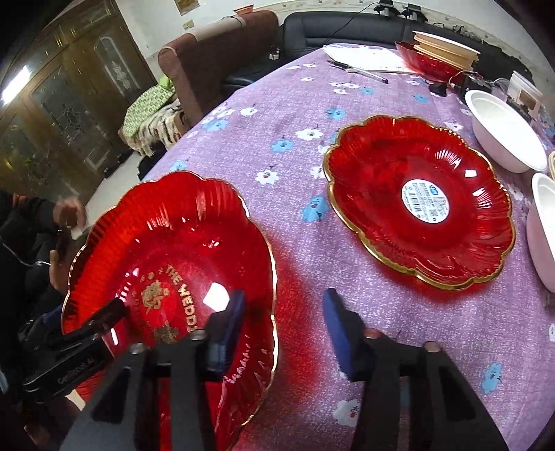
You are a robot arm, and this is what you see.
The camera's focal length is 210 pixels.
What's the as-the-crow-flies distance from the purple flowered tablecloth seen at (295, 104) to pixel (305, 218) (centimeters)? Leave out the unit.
17.7
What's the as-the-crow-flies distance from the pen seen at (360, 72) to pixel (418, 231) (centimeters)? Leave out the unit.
31.6
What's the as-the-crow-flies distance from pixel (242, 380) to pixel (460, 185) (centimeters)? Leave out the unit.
22.2
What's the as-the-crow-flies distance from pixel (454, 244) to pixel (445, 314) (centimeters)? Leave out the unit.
5.3
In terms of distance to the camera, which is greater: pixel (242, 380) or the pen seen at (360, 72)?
pen seen at (360, 72)
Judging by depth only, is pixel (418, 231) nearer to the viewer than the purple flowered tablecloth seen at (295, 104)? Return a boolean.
True
